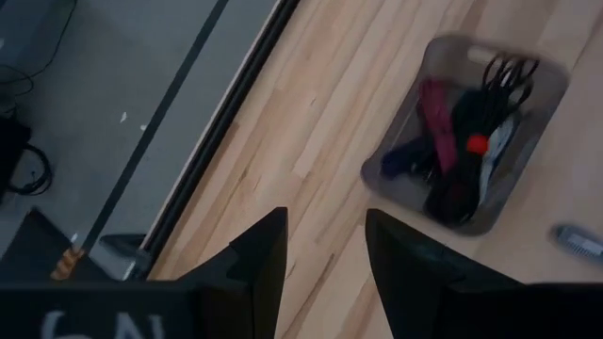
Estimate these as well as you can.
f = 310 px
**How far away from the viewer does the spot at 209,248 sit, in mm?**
466 millimeters

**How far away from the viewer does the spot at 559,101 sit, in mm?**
311 millimeters

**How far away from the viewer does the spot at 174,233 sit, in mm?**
490 millimeters

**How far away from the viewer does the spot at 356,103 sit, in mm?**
437 millimeters

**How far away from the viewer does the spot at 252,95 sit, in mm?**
494 millimeters

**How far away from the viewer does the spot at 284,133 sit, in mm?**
464 millimeters

